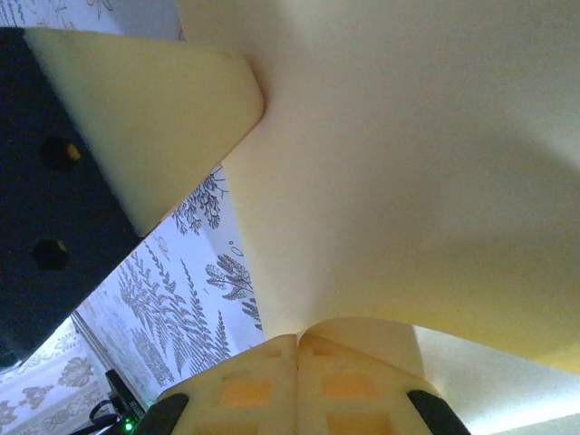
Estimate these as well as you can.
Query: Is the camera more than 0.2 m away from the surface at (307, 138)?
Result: No.
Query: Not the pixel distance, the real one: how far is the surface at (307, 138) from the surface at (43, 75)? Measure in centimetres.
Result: 4.7
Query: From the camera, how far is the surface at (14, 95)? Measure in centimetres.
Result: 5.1
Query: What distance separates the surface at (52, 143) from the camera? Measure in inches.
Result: 2.1
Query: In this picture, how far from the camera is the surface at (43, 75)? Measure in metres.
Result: 0.052
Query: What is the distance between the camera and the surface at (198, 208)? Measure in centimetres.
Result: 12.4
